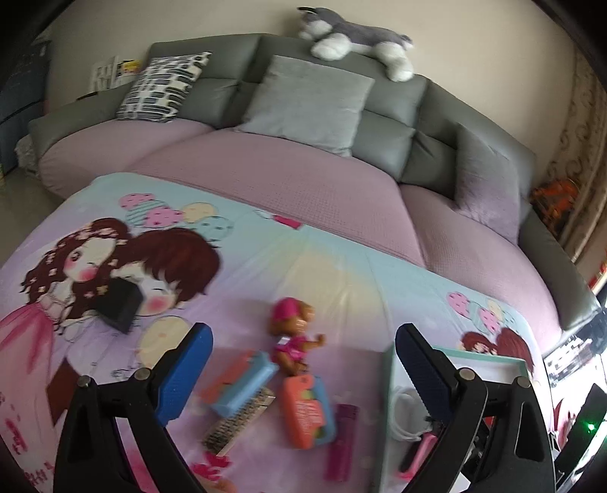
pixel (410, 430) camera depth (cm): 16.2
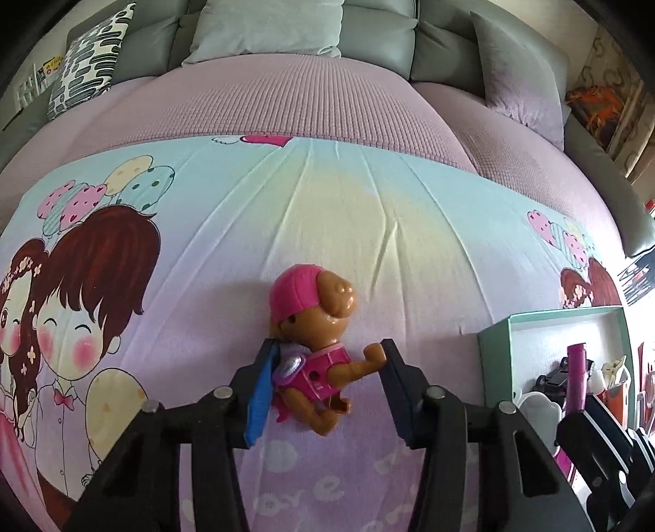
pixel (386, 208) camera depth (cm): 18.2
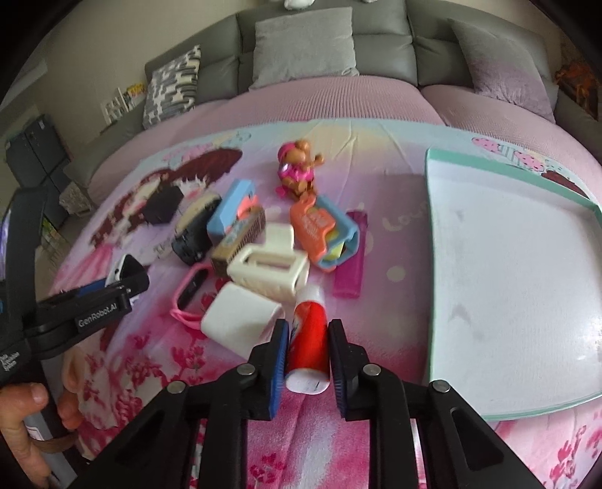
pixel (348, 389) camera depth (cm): 6.9
